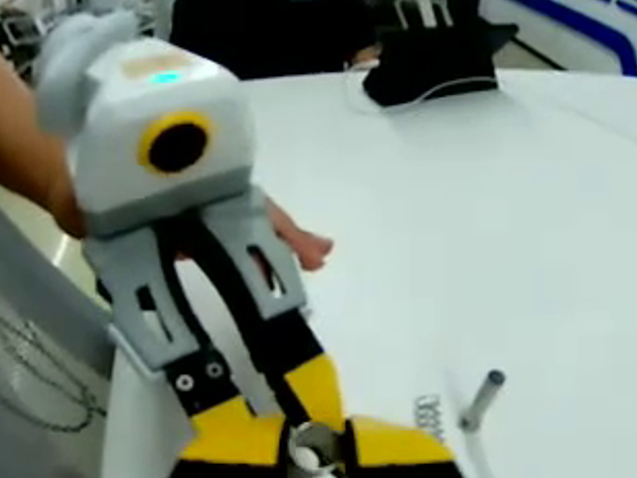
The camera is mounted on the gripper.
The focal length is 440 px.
In this image, the depth of pixel (187, 98) is roughly 135 mm.
In this image, the depth of pixel (518, 156) is roughly 487 mm.
In this image, the depth of pixel (125, 452) is roughly 238 mm.
In this image, the depth of pixel (621, 143) is roughly 518 mm.
